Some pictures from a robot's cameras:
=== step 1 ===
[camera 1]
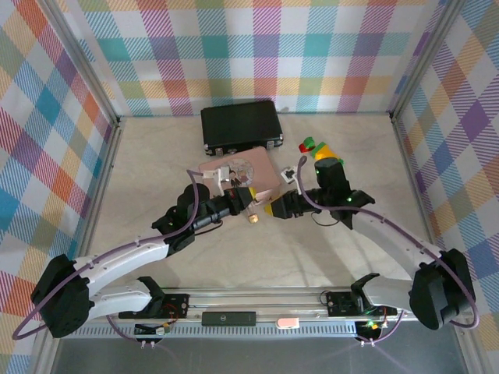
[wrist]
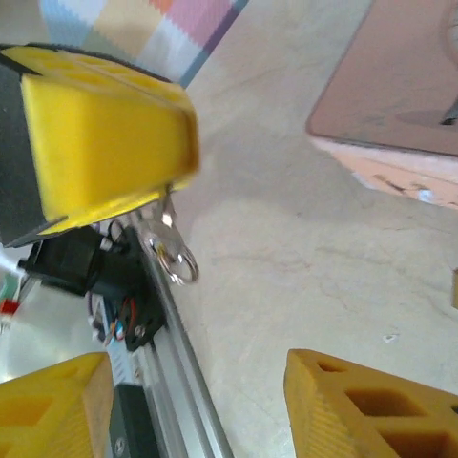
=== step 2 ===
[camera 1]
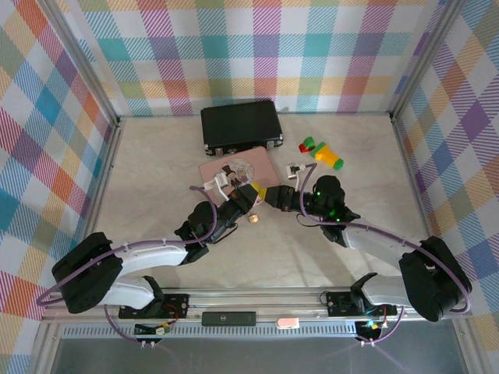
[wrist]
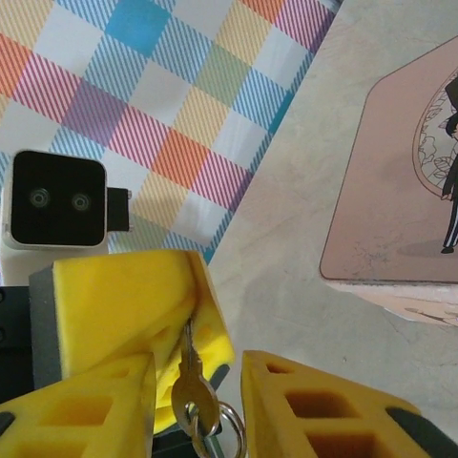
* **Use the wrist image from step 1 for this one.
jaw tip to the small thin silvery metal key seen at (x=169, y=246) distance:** 3 cm.
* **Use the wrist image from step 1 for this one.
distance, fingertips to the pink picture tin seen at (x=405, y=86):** 21 cm.
